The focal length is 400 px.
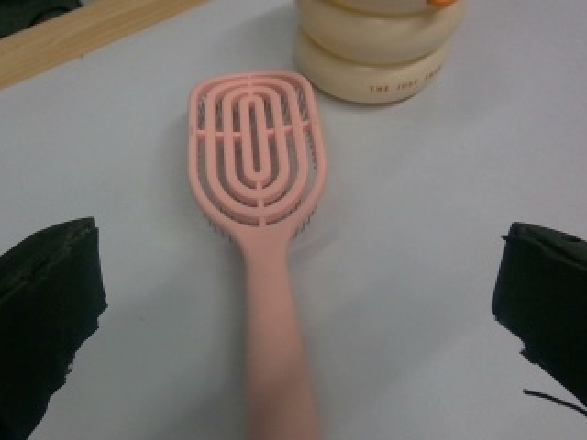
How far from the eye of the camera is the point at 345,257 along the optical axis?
217 mm

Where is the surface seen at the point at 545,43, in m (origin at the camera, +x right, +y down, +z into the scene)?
(0.183, -0.129, 0.304)

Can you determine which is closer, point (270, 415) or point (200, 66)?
point (270, 415)

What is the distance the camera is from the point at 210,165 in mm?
202

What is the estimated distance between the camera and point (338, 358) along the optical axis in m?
0.192

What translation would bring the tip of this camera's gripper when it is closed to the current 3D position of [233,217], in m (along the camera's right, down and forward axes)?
(-0.031, -0.008, 0.088)

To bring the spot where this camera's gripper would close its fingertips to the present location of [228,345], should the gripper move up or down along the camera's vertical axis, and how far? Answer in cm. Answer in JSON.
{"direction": "down", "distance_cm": 5.5}

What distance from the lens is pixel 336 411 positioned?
0.592 feet

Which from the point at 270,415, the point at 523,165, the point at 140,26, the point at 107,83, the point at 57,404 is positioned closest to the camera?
the point at 270,415

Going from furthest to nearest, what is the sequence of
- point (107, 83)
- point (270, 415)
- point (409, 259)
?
1. point (107, 83)
2. point (409, 259)
3. point (270, 415)

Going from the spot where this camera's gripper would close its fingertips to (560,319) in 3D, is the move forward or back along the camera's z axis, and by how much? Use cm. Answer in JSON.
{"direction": "back", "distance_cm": 3.5}

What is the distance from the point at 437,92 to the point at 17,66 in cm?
33.4

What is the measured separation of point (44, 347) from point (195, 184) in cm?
13.7

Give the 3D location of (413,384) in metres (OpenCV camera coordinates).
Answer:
(0.055, 0.076, 0.188)

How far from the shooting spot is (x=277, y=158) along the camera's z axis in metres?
0.216

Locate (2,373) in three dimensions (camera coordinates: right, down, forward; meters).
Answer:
(-0.044, 0.023, 0.056)

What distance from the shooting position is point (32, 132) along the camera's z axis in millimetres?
256

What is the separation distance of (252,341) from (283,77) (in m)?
0.156

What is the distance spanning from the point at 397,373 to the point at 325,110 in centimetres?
16.6

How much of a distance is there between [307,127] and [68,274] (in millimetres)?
164

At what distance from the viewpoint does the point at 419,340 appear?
19.7 cm

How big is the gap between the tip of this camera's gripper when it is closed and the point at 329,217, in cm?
11.8

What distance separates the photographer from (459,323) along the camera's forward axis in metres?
0.202

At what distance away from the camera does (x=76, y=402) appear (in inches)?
6.96

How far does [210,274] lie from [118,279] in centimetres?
5.0

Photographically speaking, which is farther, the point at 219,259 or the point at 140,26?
the point at 140,26
